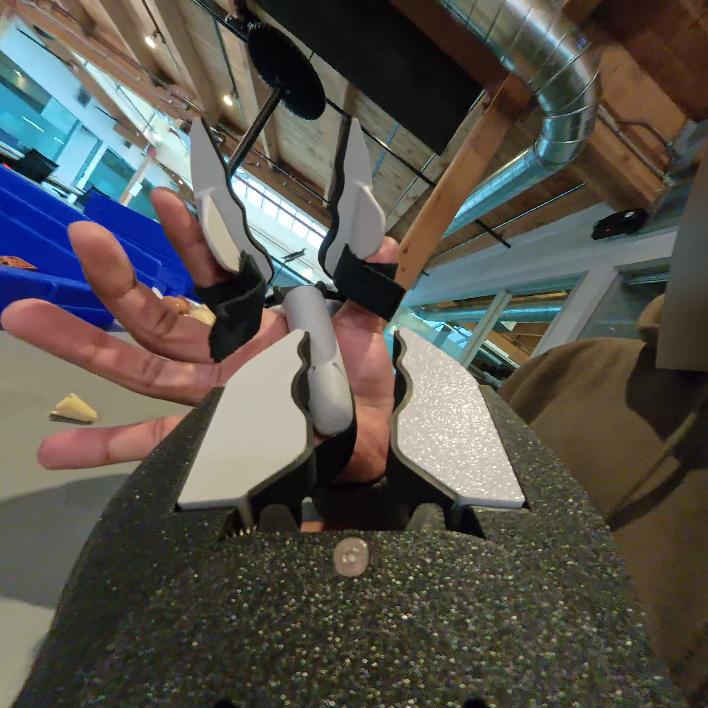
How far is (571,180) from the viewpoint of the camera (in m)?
2.761

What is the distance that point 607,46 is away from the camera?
1.829 m

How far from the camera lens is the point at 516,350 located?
14.668 ft

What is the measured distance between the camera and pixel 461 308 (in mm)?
4899

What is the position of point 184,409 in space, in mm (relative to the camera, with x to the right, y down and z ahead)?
(-170, 56, 298)

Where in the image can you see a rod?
(285, 72)

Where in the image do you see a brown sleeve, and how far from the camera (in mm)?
(613, 421), 238 mm

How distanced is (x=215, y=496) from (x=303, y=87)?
1825 mm

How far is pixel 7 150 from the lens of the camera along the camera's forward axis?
153.78 inches

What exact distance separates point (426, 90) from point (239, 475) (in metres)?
2.551

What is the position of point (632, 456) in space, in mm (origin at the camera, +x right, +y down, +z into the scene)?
(197, 73, 210)

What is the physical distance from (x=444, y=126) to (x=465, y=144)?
27.8cm

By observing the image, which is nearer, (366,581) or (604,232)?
(366,581)

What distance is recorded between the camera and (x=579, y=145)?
5.648 feet

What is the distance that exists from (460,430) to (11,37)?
8.412 meters

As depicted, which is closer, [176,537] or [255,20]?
[176,537]

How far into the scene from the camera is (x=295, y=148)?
478.6cm

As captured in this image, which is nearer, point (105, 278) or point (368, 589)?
point (368, 589)

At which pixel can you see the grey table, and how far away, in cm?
[30,509], 13.6 cm

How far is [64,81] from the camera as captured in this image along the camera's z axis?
499.7 cm
